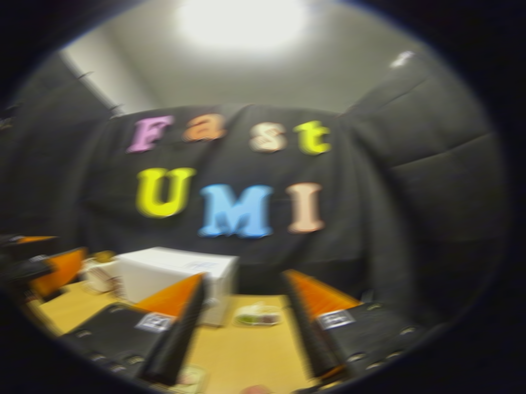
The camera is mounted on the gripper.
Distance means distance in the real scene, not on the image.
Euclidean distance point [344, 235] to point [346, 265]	189mm
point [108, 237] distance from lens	721mm
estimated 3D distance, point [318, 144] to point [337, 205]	426mm
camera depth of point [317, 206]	902mm
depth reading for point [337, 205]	892mm
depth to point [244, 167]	927mm
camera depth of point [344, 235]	841mm
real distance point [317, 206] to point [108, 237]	1247mm
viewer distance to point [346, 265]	809mm
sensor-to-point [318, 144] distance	992mm
